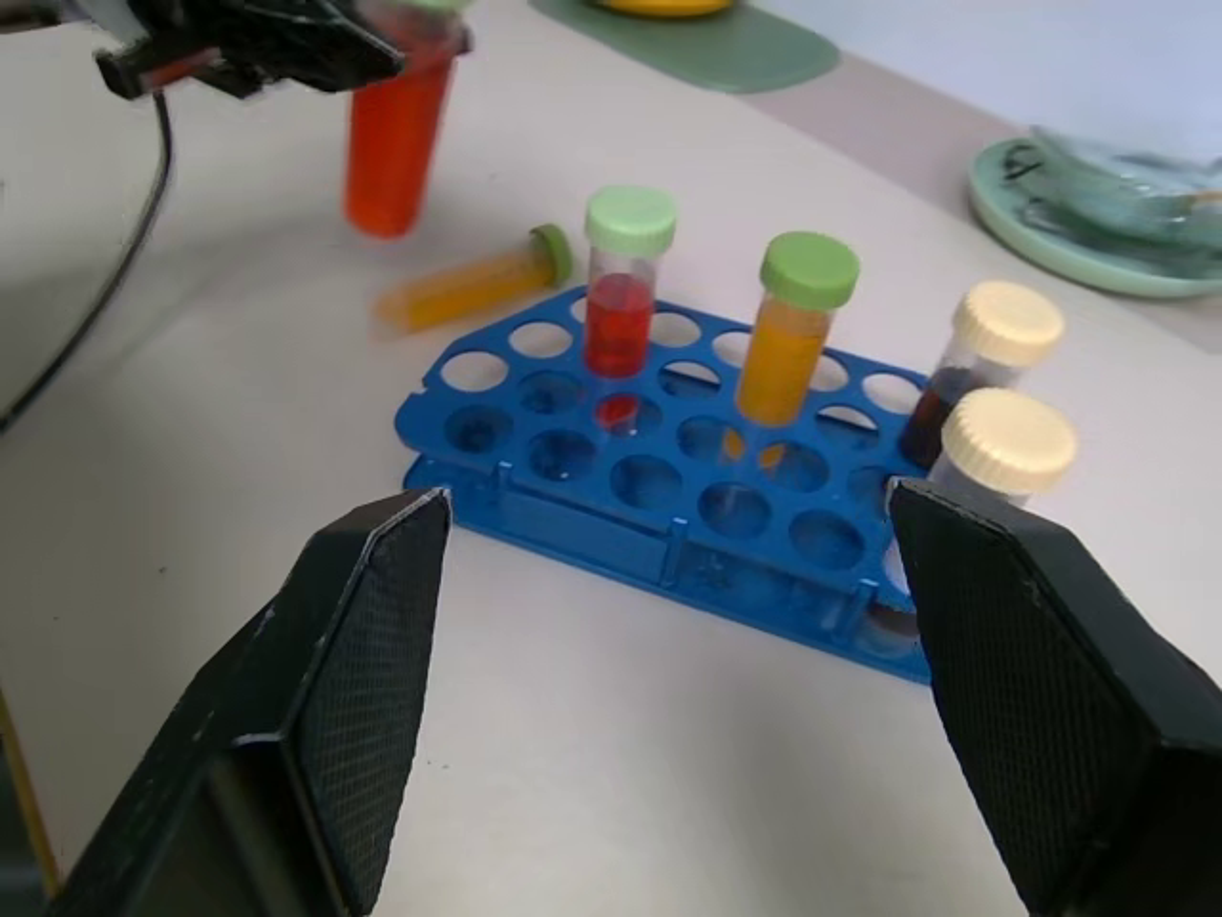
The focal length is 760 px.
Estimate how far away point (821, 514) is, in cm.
28.5
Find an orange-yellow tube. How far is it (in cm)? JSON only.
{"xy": [470, 283], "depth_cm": 39.8}
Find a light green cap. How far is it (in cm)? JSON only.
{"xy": [631, 220], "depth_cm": 27.2}
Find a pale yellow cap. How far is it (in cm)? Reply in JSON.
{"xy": [991, 478], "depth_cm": 21.1}
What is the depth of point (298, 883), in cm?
6.3
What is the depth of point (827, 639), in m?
0.289
